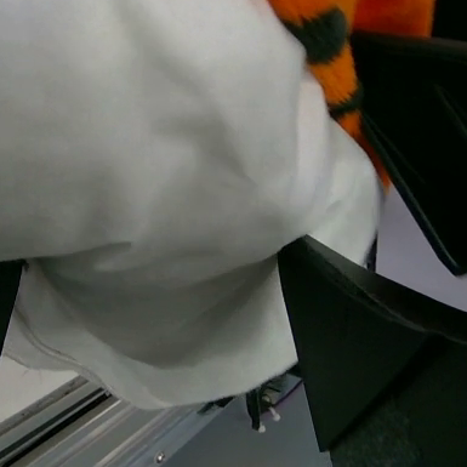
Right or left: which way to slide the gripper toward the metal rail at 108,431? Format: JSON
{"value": "left"}
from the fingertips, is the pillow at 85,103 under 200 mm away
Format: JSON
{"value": true}
